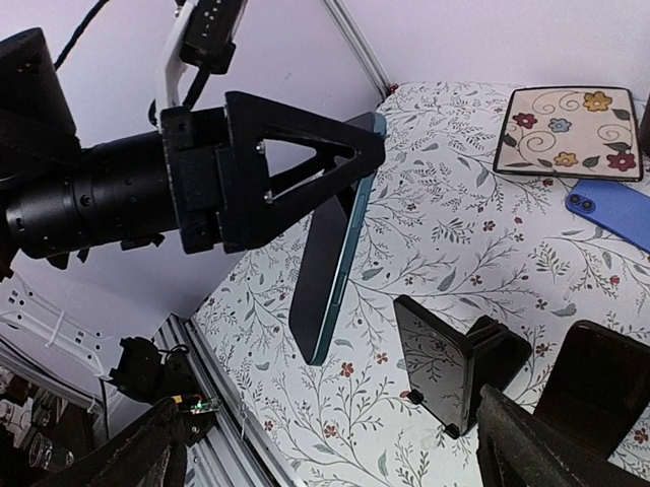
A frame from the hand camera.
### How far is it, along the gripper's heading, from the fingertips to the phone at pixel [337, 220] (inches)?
The fingertips would draw level with the phone at pixel [337, 220] after a forward move of 4.6 inches.

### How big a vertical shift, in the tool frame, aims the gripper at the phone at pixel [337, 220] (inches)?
The tool-frame vertical offset from the gripper line to the phone at pixel [337, 220] comes out to 0.6 inches up.

